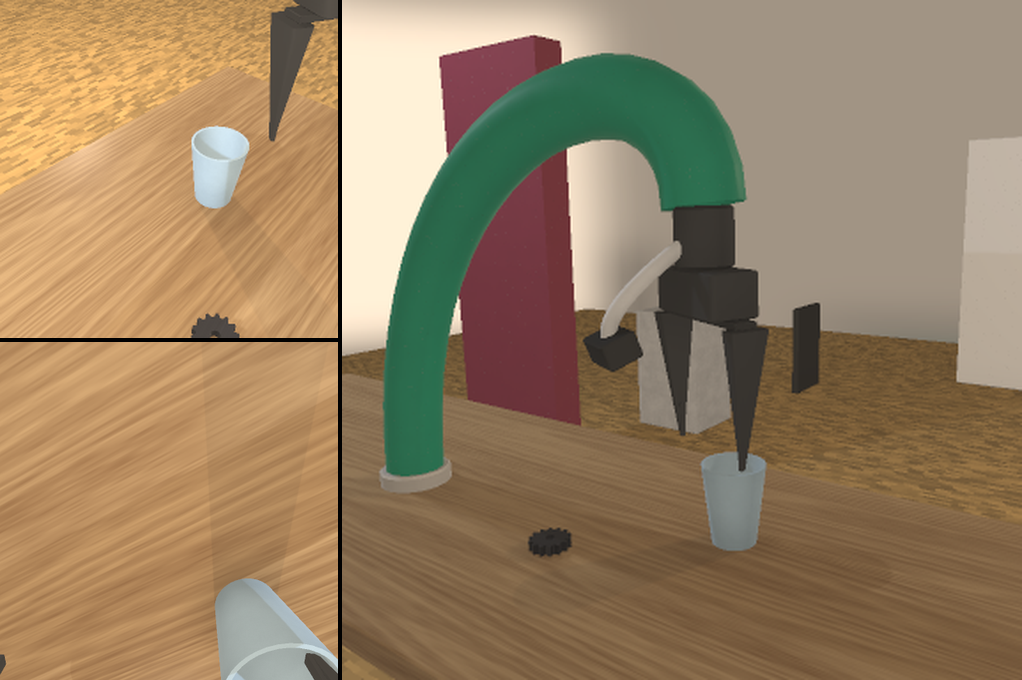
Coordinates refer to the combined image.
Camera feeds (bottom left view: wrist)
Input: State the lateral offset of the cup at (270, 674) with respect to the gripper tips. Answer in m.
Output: 0.083 metres to the right.
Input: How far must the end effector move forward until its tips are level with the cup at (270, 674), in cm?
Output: 8.8 centimetres.
